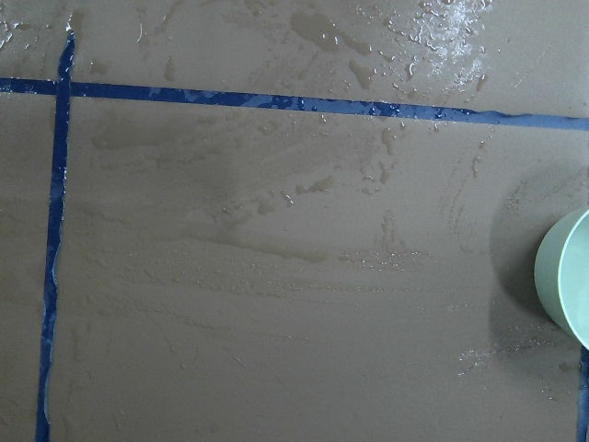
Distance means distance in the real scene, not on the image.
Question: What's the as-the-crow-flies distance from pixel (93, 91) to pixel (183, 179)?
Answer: distance from pixel (93, 91) to pixel (183, 179) is roughly 8.9 centimetres

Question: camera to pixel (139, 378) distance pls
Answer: From where the picture was taken, pixel (139, 378) is about 30.4 centimetres away.

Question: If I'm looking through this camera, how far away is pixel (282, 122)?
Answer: By my estimate, pixel (282, 122) is 31.2 centimetres from the camera.

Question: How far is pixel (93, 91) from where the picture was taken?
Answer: Measured from the camera, pixel (93, 91) is 30.4 centimetres away.

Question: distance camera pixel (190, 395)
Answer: From the lens, pixel (190, 395) is about 30.6 centimetres away.

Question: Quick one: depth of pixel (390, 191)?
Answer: Looking through the camera, pixel (390, 191) is about 31.7 centimetres away.

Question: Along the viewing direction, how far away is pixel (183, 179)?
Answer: The photo places pixel (183, 179) at a depth of 30.8 centimetres.

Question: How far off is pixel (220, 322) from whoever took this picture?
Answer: Pixel (220, 322) is at a depth of 30.8 centimetres.

